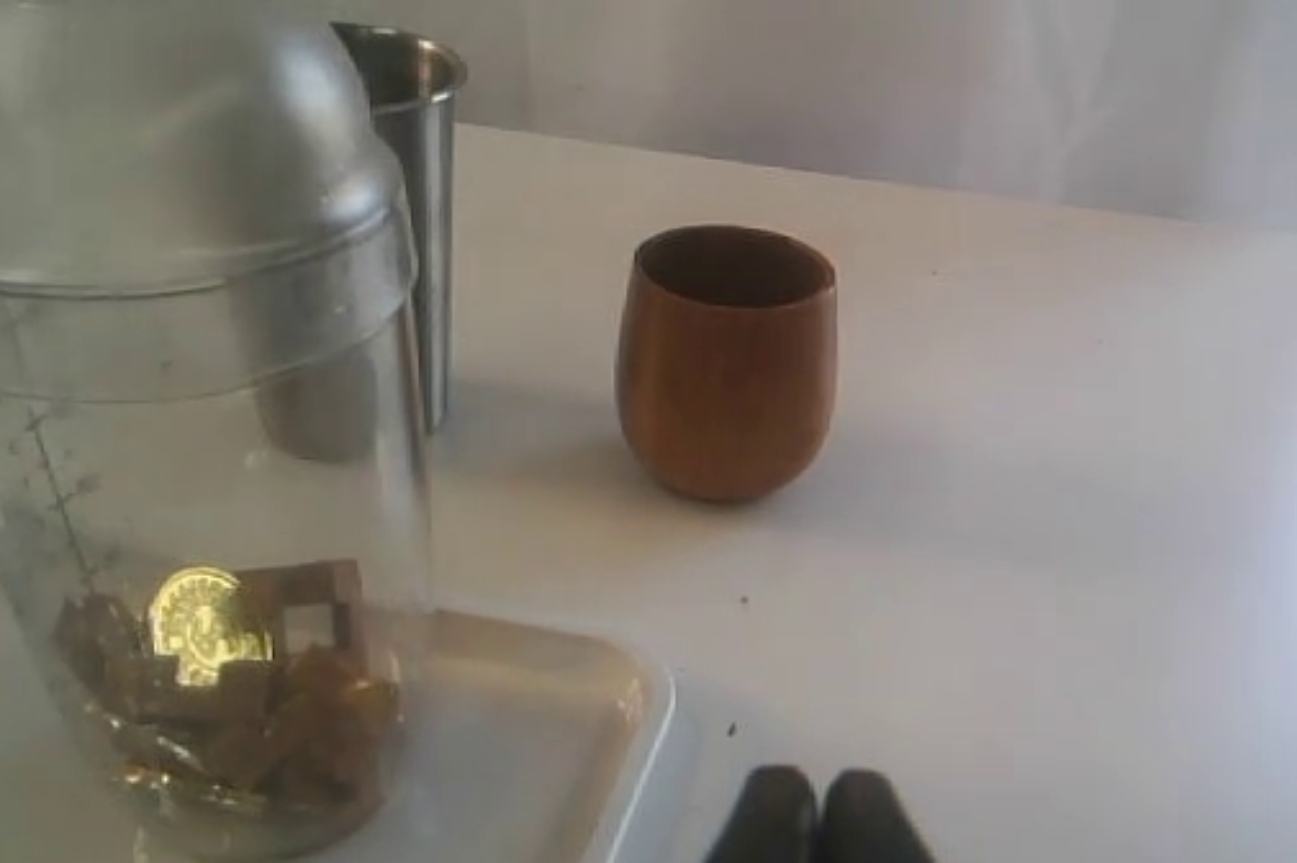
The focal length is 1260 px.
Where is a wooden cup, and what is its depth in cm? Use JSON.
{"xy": [728, 360], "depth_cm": 39.6}
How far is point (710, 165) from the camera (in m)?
0.734
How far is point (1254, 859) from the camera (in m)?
0.329
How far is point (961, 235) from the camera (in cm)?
67.5
